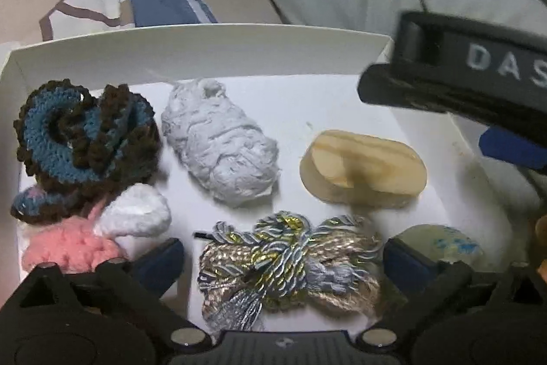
check: width of the wooden block at (348, 168) < 3cm?
Answer: No.
Estimate the camera's range to the wooden block at (348, 168). (Unit: centimetres) No need to be exact. Just the number.
Answer: 20
Depth to the white shallow box, please. (Unit: centimetres) No need to be exact. Just the number.
Answer: 27
